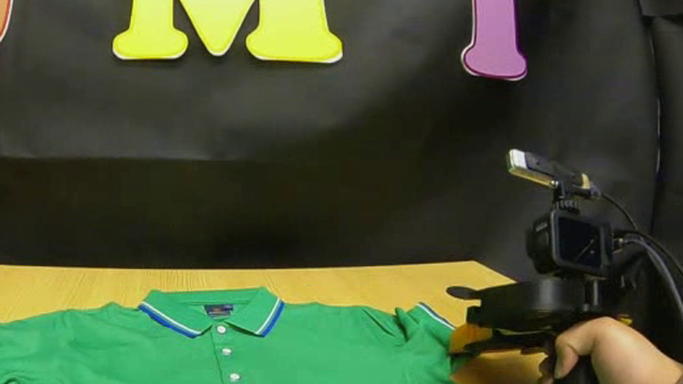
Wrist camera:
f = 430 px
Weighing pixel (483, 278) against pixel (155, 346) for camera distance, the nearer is pixel (155, 346).
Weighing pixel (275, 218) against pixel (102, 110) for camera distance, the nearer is pixel (102, 110).
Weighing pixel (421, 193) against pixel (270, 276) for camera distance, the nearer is pixel (270, 276).
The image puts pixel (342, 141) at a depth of 62.2 centimetres.
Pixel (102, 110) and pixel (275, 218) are 30.4 centimetres apart.
